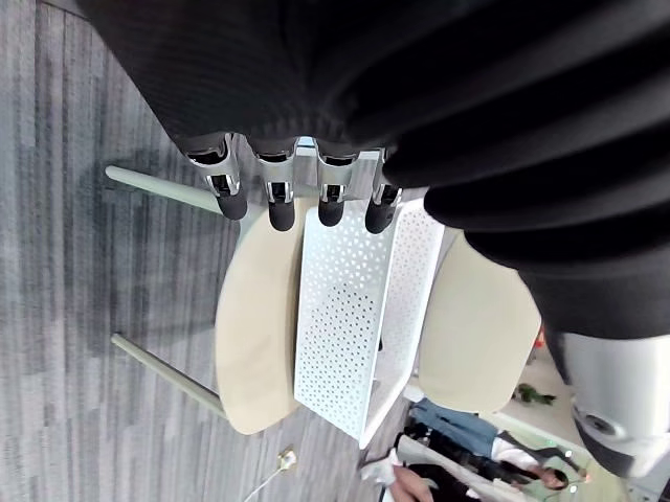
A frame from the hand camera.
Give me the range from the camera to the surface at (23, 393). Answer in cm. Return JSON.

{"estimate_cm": 58.1}

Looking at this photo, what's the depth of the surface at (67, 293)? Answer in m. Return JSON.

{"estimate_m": 0.606}

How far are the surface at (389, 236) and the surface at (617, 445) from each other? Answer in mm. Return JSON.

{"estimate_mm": 297}

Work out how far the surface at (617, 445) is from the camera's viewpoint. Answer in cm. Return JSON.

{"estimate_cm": 11.7}

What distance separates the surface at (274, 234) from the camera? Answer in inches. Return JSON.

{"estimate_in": 16.8}

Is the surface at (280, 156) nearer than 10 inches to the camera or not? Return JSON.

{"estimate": true}

